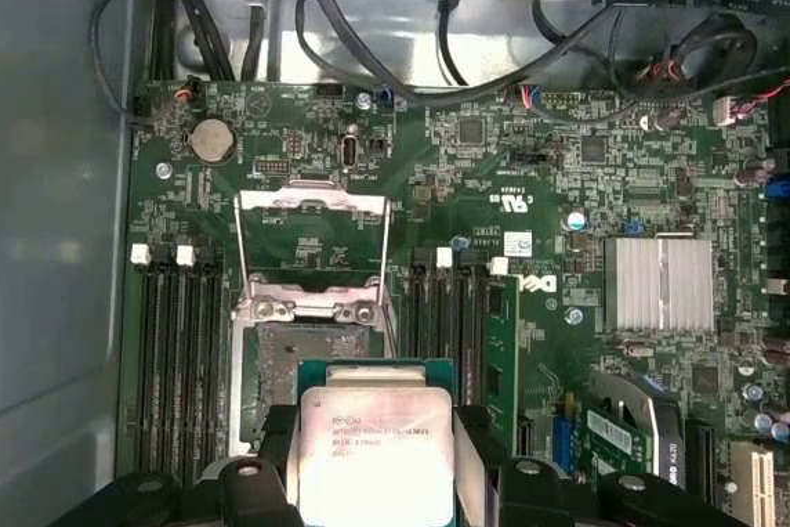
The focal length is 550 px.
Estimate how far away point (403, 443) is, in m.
0.153
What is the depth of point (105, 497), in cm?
10.0
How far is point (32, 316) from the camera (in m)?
0.190
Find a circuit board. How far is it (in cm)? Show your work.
Position in the image: (508, 201)
Edge pixels: (126, 280), (765, 280)
Span in pixels = 765 - 126 = 639 px
Physical span ~ 29.9 cm
Depth = focal length * physical span / span in pixels = 550 * 29.9 / 639 = 25.7 cm
